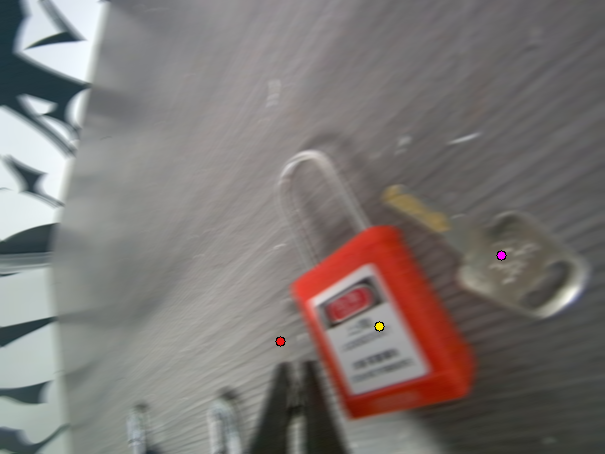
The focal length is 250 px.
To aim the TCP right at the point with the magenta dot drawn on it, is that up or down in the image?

up

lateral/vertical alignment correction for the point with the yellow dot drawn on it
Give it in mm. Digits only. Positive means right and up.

[24, 31]

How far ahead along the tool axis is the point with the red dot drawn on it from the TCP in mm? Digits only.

28

